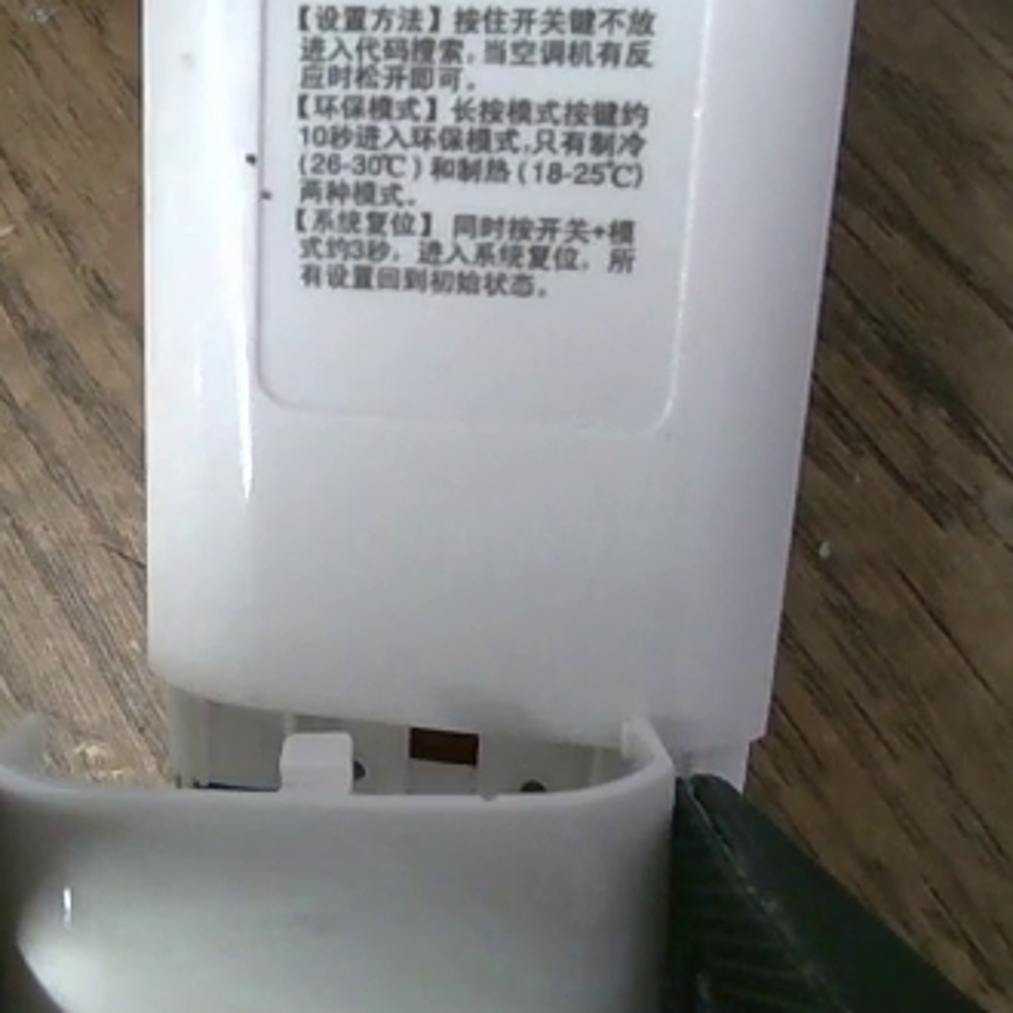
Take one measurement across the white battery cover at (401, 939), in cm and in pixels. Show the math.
True size ≈ 4.7 cm
Opposite edges: (4, 939), (658, 939)
Size in the image = 658 − 4 = 654 px
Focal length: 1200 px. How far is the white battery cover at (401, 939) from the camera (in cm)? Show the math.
Distance from the camera = focal length × true size / size in the image = 1200 × 4.7 / 654 = 8.6 cm
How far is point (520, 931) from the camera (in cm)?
8.2
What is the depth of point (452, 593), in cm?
9.3
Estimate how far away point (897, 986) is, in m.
0.061
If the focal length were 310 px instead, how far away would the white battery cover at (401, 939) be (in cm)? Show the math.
Distance from the camera = focal length × true size / size in the image = 310 × 4.7 / 654 = 2.2 cm
